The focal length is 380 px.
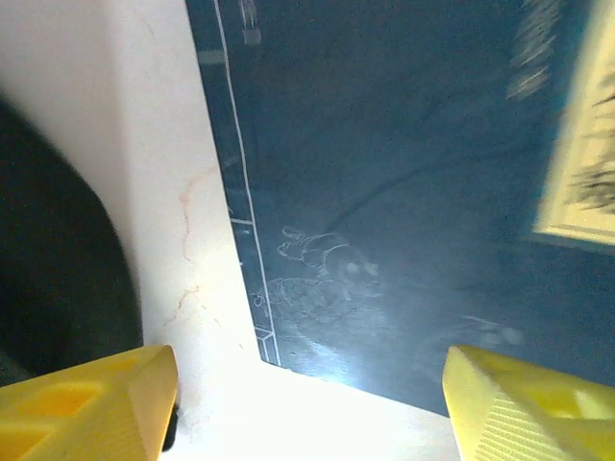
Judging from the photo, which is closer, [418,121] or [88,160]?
[418,121]

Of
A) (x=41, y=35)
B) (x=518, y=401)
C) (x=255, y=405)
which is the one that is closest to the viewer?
(x=518, y=401)

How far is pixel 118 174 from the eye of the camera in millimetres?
145

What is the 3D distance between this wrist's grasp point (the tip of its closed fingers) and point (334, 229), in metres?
0.044

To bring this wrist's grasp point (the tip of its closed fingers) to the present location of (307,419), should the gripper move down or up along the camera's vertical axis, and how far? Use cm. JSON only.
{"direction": "down", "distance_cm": 5.9}

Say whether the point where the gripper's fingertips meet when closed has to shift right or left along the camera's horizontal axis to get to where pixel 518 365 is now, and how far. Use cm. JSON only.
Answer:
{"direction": "right", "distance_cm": 4.3}

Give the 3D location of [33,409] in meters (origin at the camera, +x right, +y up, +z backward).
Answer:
(-0.049, -0.032, -0.067)

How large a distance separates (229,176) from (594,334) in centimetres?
11.6

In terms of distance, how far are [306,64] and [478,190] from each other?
5.4cm

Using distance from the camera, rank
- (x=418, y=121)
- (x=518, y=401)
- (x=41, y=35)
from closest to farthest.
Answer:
(x=518, y=401)
(x=418, y=121)
(x=41, y=35)

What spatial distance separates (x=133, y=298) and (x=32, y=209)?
0.064m

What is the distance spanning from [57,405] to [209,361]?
12.3cm

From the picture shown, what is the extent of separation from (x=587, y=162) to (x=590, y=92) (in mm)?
15

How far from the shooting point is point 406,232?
4.41 inches

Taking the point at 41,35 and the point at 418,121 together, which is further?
the point at 41,35

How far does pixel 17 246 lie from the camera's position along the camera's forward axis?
0.417ft

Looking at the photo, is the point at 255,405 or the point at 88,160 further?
the point at 255,405

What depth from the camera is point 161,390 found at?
0.286 ft

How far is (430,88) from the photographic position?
8.7cm

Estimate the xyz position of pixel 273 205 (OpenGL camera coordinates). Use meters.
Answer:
(-0.010, 0.008, -0.123)

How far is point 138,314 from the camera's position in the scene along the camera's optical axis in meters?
0.188

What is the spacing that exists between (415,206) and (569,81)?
0.146 feet

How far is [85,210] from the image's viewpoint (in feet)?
0.490

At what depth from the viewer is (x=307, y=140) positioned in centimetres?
10.7

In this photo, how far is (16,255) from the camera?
0.127 meters

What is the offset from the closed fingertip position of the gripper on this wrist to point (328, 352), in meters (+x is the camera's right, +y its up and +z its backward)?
(0.008, -0.016, -0.059)

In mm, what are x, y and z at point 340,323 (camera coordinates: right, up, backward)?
(13, -35, -142)
